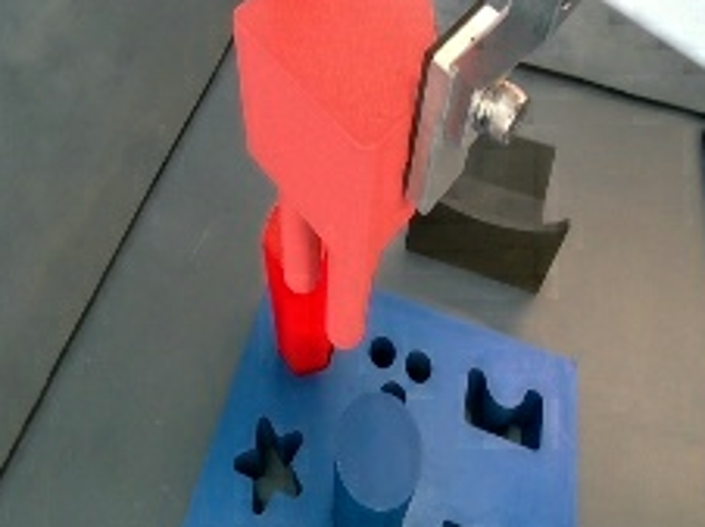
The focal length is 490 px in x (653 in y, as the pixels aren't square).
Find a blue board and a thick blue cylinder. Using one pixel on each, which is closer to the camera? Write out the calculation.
Blue board: pixel (494, 506), depth ≈ 30.1 cm
Thick blue cylinder: pixel (379, 447), depth ≈ 22.1 cm
Depths: 22.1 < 30.1
Answer: thick blue cylinder
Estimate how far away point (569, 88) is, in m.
0.551
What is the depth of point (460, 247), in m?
0.426
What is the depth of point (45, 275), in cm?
39.8
